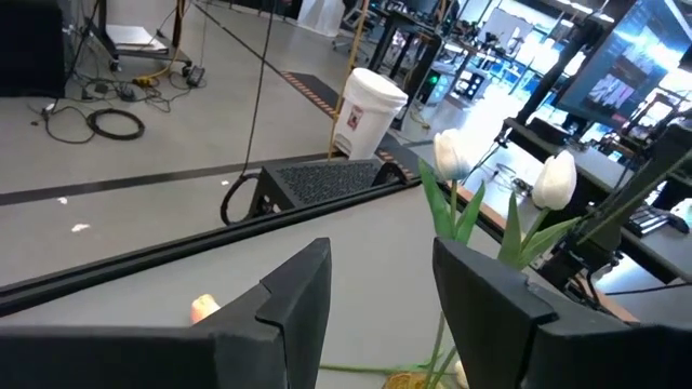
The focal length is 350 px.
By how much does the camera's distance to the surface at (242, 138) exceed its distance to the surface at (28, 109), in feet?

1.9 feet

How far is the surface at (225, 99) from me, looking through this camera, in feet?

8.8 feet

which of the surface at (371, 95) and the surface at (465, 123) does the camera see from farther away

the surface at (465, 123)

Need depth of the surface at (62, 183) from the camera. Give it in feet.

4.9 feet

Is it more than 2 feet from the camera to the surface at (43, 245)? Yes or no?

yes

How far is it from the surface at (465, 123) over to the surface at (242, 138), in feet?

10.5 feet

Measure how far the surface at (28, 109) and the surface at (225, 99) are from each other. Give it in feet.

3.9 feet

